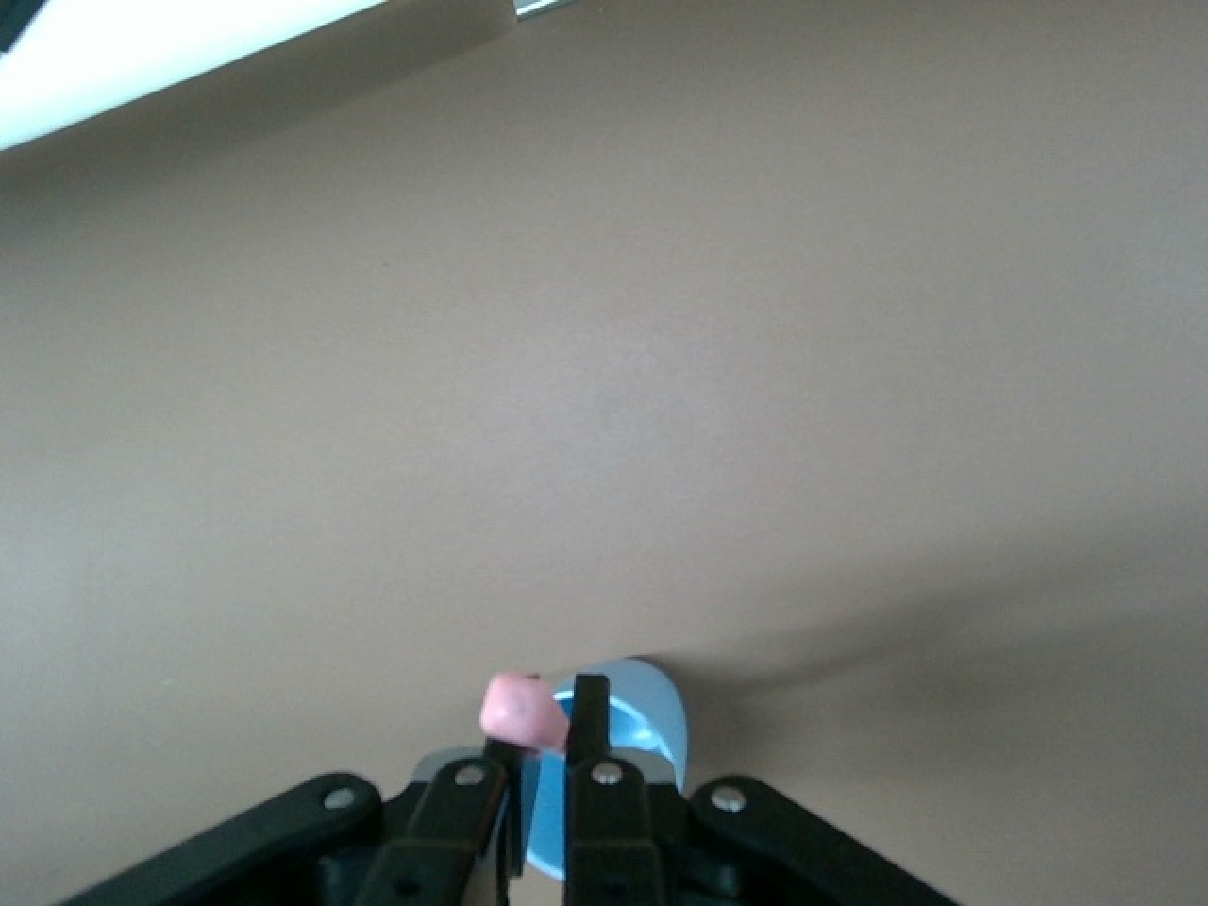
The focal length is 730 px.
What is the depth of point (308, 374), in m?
0.44
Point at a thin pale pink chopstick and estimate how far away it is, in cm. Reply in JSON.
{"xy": [523, 708], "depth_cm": 14.0}
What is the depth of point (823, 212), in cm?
37.9
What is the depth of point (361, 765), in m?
0.43
